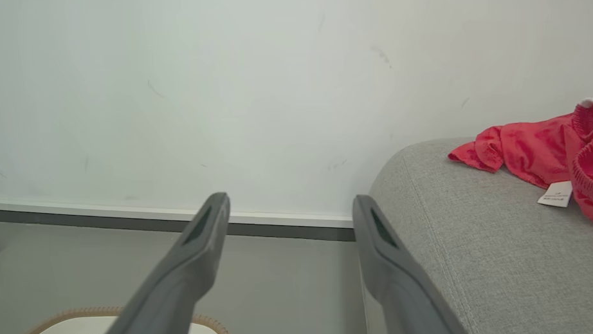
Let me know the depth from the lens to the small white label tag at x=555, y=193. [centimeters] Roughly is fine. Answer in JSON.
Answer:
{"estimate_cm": 30}
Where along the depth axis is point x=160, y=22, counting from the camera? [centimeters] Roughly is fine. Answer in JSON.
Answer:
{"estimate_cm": 55}
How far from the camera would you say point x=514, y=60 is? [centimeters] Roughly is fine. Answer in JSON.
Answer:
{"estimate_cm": 53}
